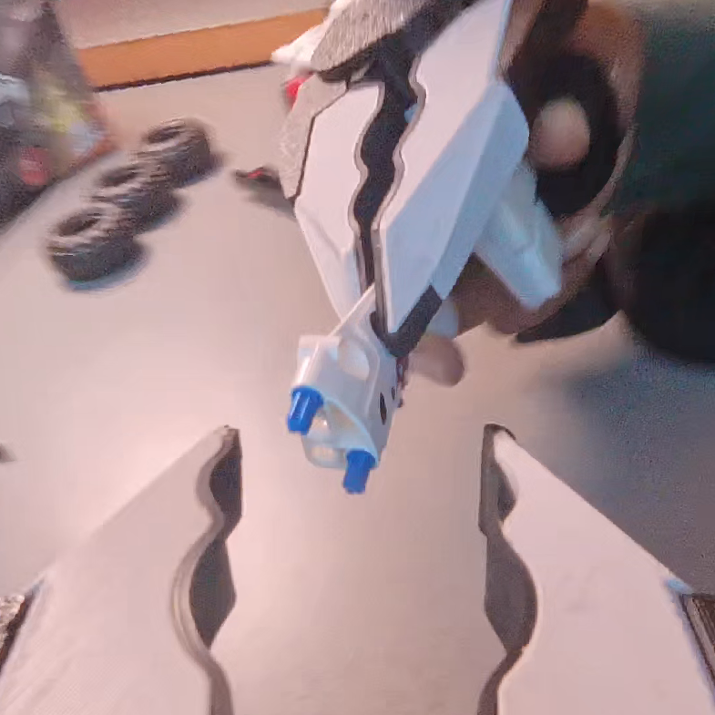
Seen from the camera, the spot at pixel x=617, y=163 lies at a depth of 23 cm.
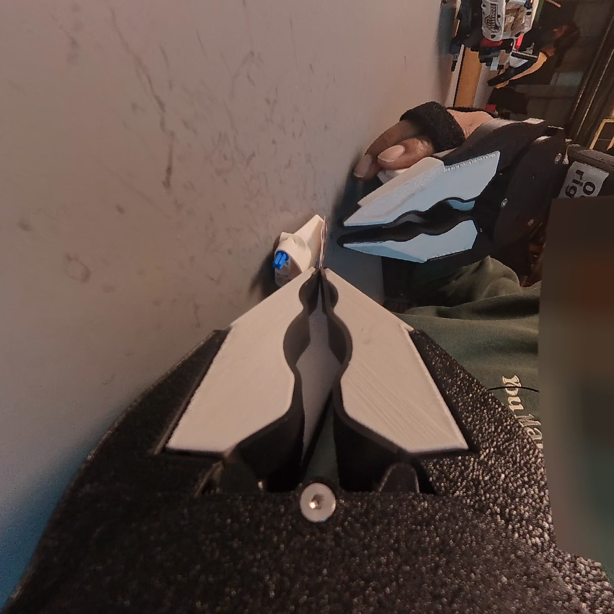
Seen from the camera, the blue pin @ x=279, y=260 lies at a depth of 14 cm.
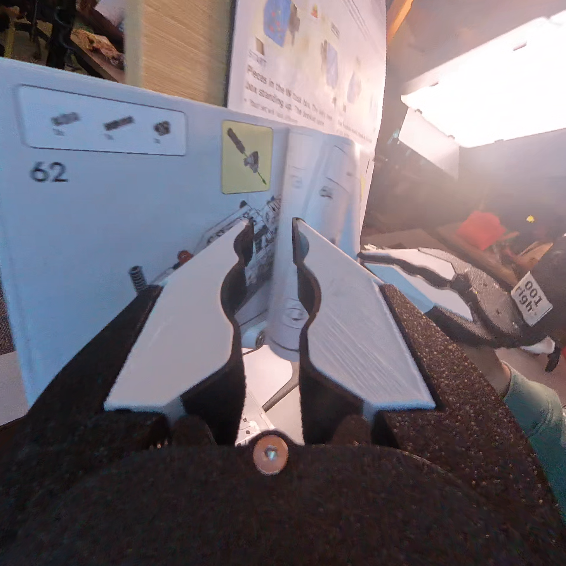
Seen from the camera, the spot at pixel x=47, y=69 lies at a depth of 8 cm.
